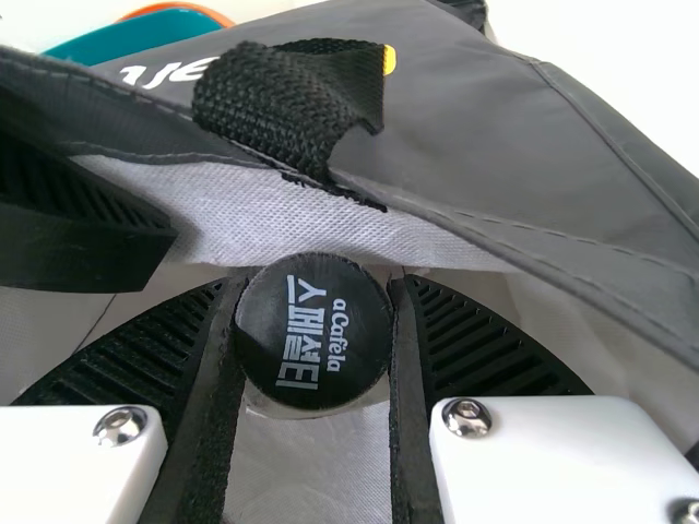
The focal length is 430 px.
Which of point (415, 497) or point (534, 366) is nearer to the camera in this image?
point (415, 497)

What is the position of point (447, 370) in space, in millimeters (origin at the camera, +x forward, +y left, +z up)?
(81, -18, -21)

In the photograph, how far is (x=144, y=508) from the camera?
0.057 m

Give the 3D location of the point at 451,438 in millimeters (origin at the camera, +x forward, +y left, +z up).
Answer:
(61, -14, -25)

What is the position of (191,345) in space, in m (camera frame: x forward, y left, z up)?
(0.091, 0.034, -0.018)

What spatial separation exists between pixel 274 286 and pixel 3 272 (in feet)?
0.200

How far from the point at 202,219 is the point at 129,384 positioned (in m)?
0.053

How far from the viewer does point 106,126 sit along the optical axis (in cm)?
10.4

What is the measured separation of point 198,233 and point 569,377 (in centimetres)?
9.6

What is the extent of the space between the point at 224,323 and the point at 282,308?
0.013 meters

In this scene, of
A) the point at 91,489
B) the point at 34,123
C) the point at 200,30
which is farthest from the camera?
the point at 200,30

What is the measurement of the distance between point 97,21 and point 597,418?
0.757 meters

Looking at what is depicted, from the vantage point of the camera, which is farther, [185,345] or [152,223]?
[152,223]

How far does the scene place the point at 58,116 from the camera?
10.2 cm

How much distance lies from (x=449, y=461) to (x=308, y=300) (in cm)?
5.0

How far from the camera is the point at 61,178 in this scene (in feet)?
0.338

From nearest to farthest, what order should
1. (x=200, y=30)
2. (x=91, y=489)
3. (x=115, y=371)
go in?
(x=91, y=489) < (x=115, y=371) < (x=200, y=30)

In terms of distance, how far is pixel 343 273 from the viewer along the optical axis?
98mm

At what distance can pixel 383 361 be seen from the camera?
3.91 inches

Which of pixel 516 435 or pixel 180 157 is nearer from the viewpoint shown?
pixel 516 435

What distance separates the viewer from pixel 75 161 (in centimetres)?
11.0

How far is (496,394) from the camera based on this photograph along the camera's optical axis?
75 millimetres

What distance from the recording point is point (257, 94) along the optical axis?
0.277ft
